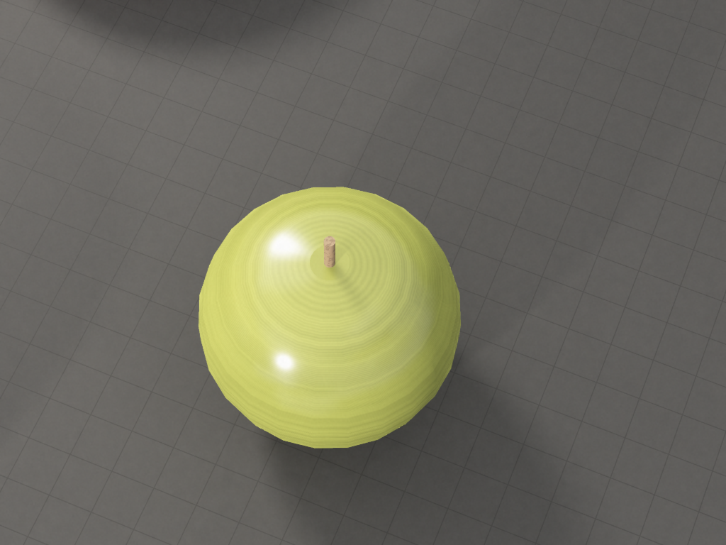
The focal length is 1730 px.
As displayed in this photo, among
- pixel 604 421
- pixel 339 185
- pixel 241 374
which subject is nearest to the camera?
pixel 241 374

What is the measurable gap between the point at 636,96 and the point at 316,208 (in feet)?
0.392

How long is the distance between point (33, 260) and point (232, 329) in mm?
82

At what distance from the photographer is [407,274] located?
0.384 metres

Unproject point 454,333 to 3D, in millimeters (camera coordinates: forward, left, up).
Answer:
(396, -21, -14)

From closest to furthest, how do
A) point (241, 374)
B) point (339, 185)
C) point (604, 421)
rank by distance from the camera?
point (241, 374) → point (604, 421) → point (339, 185)

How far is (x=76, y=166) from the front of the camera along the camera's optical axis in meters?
0.455

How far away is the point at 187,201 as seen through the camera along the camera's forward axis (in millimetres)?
451

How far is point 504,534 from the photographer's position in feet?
1.353

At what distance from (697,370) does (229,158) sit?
0.437ft

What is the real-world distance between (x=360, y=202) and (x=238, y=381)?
0.049 meters

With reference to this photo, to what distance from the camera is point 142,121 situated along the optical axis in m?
0.462

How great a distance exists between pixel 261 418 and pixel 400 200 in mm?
86

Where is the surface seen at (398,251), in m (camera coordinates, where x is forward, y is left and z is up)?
(0.386, -0.008, 0.005)

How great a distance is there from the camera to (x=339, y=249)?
38.2 centimetres

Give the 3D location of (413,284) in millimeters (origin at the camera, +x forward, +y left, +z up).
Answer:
(384, -11, -3)

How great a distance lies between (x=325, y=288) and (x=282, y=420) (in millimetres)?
33

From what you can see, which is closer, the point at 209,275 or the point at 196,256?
the point at 209,275

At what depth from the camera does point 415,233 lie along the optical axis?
394mm

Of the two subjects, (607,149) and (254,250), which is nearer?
(254,250)

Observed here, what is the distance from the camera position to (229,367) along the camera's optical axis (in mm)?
387

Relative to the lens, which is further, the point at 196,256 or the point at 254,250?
the point at 196,256

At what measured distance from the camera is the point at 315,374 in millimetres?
378
